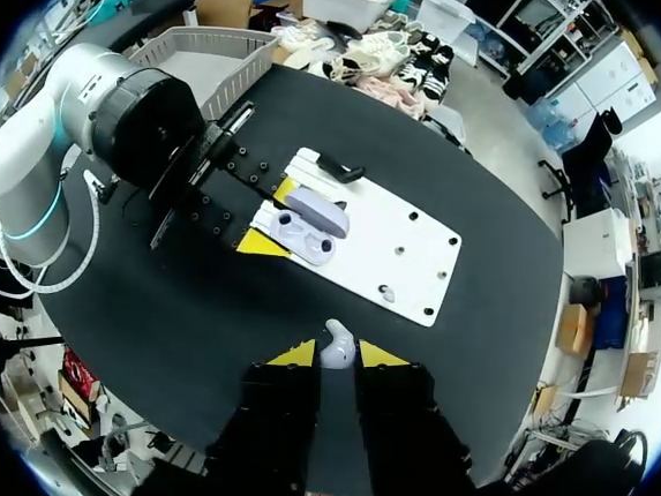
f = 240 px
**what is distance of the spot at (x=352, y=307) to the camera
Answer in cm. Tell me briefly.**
Roughly 32.5 cm.

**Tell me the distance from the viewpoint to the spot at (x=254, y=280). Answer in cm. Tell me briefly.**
It's about 31.2 cm away.

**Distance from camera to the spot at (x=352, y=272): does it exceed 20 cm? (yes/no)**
Yes

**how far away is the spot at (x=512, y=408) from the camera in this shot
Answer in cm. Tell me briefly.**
Around 32.9 cm.

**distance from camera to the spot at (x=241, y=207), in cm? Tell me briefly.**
The spot at (x=241, y=207) sits about 32.9 cm away.

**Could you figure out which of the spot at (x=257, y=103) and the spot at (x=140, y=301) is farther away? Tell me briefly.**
I think the spot at (x=257, y=103).

